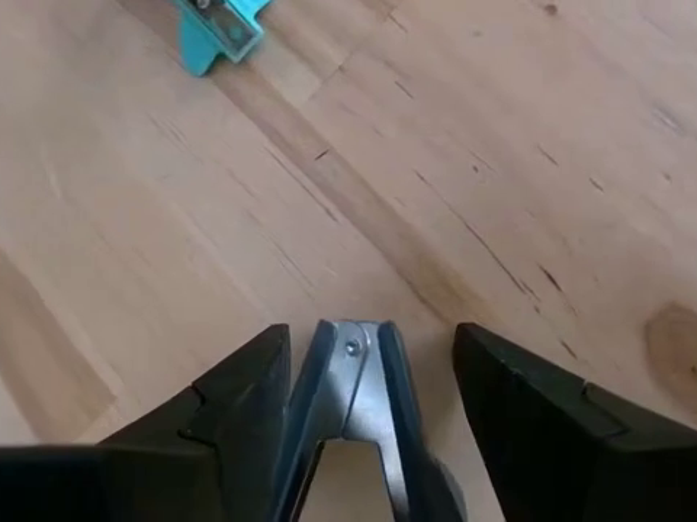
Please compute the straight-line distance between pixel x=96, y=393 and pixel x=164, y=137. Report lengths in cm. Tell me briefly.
Best guess: 7.7 cm.
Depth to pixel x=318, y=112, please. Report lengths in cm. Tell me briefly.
It's about 11.9 cm away.
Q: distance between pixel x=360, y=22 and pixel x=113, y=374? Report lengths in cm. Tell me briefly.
I get 11.7 cm.
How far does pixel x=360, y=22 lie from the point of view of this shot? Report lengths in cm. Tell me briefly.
Pixel x=360, y=22 sits about 11.6 cm away.
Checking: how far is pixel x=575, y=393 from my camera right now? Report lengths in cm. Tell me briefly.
Close to 7.2 cm.
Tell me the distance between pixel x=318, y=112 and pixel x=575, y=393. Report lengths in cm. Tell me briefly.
Best guess: 8.6 cm.
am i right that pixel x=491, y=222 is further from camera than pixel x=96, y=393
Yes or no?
No
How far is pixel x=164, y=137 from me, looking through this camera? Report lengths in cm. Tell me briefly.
Close to 12.9 cm.
